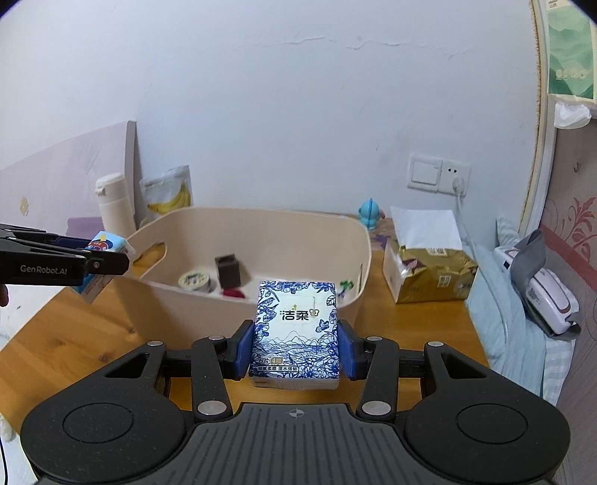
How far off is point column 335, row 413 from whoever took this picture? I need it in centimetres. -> 5.6 centimeters.
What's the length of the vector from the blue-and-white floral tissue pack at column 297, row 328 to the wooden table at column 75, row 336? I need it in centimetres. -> 39.2 centimeters.
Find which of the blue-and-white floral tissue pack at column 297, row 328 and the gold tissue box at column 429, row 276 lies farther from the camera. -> The gold tissue box.
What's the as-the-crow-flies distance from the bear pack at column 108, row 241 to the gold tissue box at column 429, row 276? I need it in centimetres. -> 39.4 centimeters.
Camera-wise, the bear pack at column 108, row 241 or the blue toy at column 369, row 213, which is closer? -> The bear pack.
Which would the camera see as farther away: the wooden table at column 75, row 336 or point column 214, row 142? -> Point column 214, row 142.
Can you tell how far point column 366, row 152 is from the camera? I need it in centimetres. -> 64.1 centimeters.
